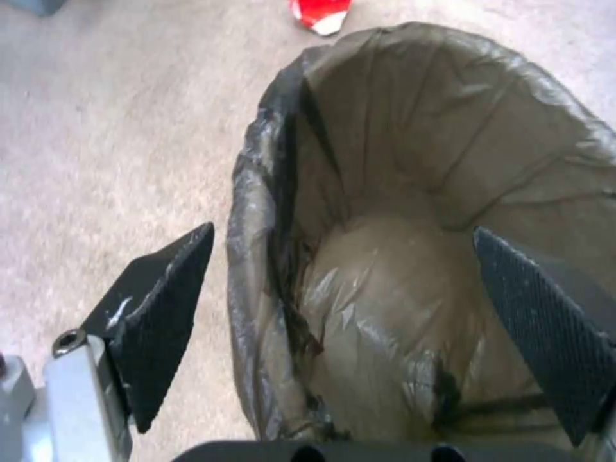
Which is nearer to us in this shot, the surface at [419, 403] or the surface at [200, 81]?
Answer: The surface at [419, 403]
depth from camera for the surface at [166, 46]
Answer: ~519 mm
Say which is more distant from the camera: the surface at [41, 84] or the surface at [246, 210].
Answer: The surface at [41, 84]
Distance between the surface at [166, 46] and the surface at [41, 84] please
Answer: ~183 mm
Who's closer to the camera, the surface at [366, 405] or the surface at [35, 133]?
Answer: The surface at [366, 405]
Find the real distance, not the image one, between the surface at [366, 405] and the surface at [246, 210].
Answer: ~279 mm
